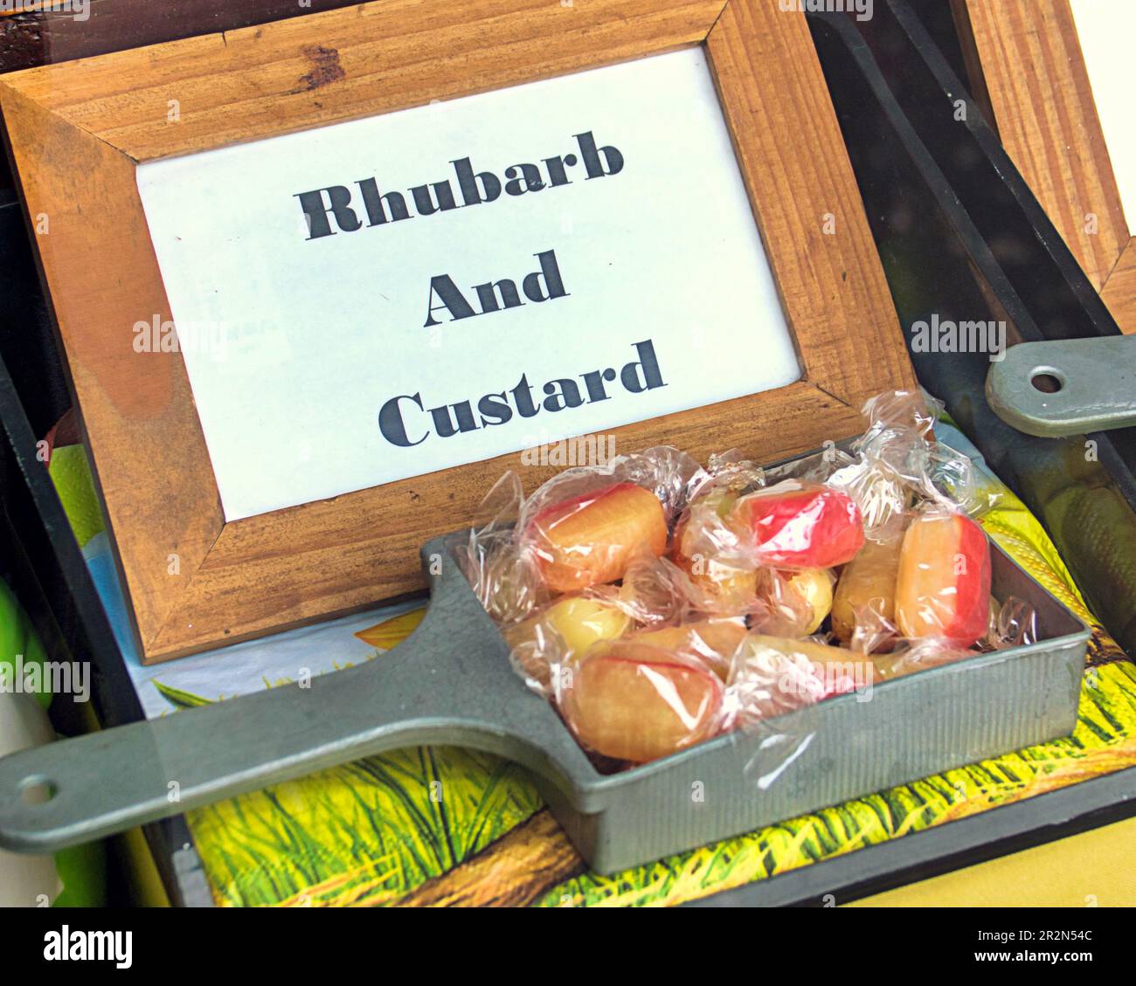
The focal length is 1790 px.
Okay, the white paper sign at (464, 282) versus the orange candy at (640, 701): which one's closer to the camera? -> the orange candy
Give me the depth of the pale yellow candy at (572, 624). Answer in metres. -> 0.38 m
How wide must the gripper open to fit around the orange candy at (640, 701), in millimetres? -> 24 mm
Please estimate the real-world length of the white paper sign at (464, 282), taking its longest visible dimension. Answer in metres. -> 0.15 m
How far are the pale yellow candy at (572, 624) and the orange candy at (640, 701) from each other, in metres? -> 0.03 m
